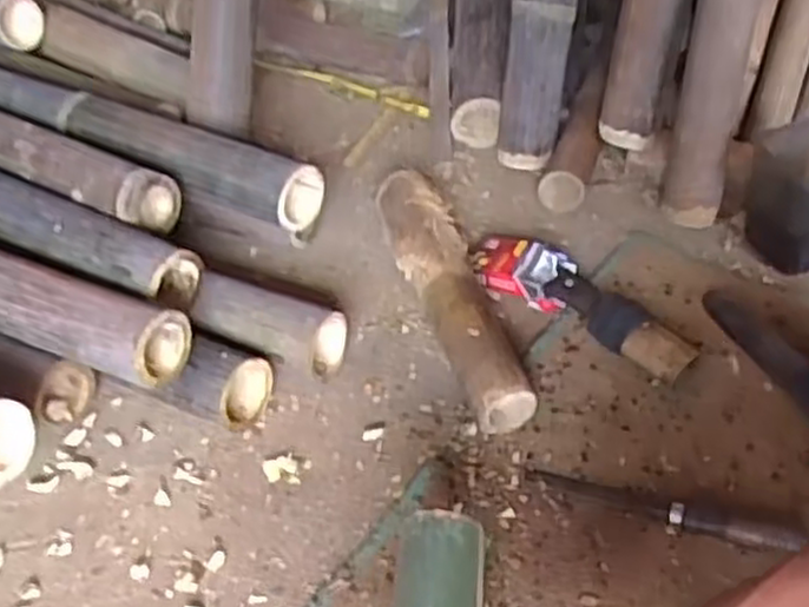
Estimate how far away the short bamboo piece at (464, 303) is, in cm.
88.9
